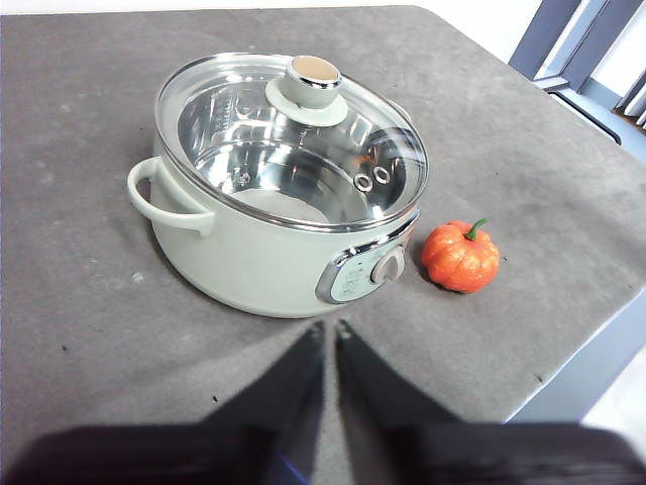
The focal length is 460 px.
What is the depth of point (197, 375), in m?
0.39
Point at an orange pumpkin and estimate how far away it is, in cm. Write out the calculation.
Position in the image: (460, 258)
Edge pixels: (447, 224), (474, 291)
Apparent span = sqrt((474 - 447)^2 + (291 - 224)^2) = 72 px
Real span: about 7.9 cm
Depth = focal length * real span / apparent span = 460 * 7.9 / 72 = 50.5 cm
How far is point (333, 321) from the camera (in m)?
0.45
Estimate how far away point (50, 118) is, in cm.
54.3
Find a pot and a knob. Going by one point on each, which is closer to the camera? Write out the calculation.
Pot: pixel (286, 172), depth: about 50.6 cm
Knob: pixel (389, 268), depth: about 39.8 cm
Compare the depths: 39.8 < 50.6
Answer: knob
